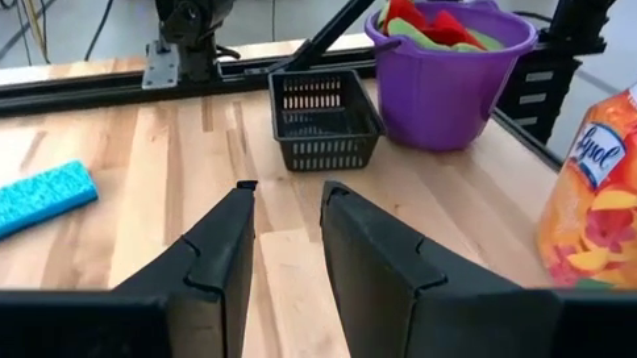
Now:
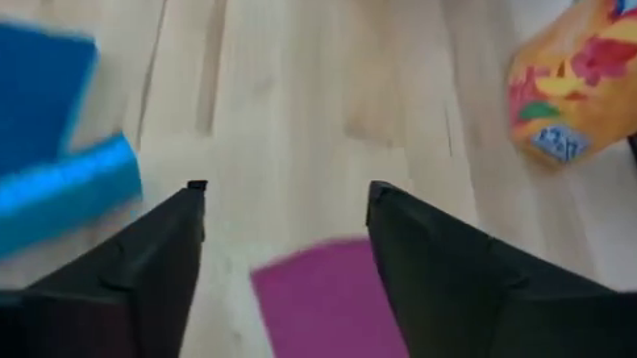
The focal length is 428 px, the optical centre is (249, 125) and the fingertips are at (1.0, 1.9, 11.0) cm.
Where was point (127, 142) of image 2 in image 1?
out of view
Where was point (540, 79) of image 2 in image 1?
[571, 256]
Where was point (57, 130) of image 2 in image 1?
out of view
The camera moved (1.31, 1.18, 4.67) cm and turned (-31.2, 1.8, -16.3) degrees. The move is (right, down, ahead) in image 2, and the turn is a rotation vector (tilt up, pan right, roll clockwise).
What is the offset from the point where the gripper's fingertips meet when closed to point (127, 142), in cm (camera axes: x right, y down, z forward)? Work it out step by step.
Match in image 1: out of view, so can't triangulate
Depth ≈ 19.4 cm
Right of the camera = (x - centre x) × depth / focal length = (127 - 249) × 19.4 / 428 = -5.5 cm
Down from the camera = (y - centre y) × depth / focal length = (142 - 125) × 19.4 / 428 = 0.8 cm
From the fingertips = (right, down, depth) - fingertips = (-5.5, 0.8, 19.4) - (1.0, 1.9, 11.0) = (-6.5, -1.1, 8.4) cm
Between the fingers? no
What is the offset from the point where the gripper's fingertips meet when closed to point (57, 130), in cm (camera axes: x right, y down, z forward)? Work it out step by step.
Match in image 1: out of view, so can't triangulate
Depth ≈ 23.9 cm
Right of the camera = (x - centre x) × depth / focal length = (57 - 249) × 23.9 / 428 = -10.7 cm
Down from the camera = (y - centre y) × depth / focal length = (130 - 125) × 23.9 / 428 = 0.3 cm
From the fingertips = (right, down, depth) - fingertips = (-10.7, 0.3, 23.9) - (1.0, 1.9, 11.0) = (-11.7, -1.6, 12.9) cm
Between the fingers? no
